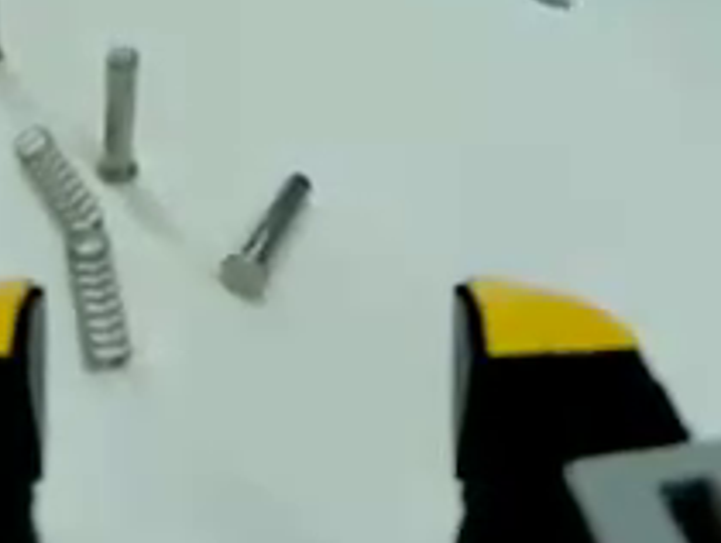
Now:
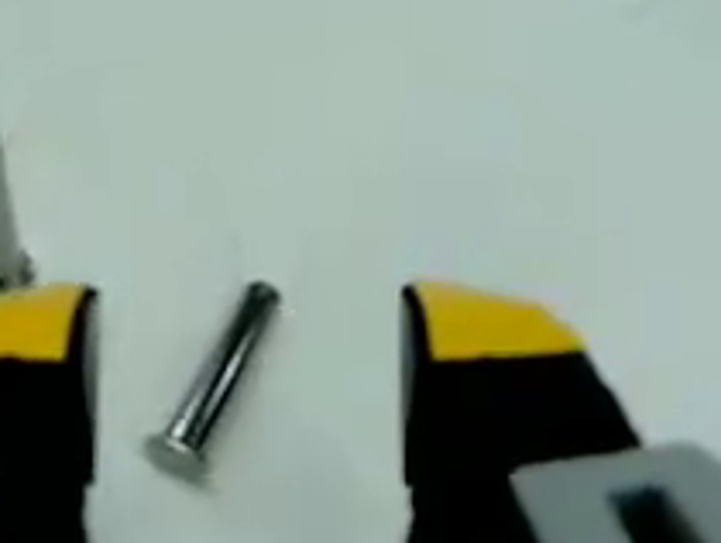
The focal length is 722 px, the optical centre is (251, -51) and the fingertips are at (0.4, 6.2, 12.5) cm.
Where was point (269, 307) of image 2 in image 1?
[303, 192]
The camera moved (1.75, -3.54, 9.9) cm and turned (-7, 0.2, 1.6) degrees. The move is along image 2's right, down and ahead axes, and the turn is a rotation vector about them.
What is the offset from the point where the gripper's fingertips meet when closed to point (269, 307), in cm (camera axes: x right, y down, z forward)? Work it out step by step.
Match in image 1: (303, 192)
Lens distortion: too large to triangulate
Depth ≈ 17.8 cm
Right of the camera ≈ 0.5 cm
Down from the camera ≈ 9.7 cm
From the fingertips = (right, down, depth) - fingertips = (0.5, 9.7, 17.8) - (0.4, 6.2, 12.5) = (0.1, 3.5, 5.3) cm
Between the fingers? no
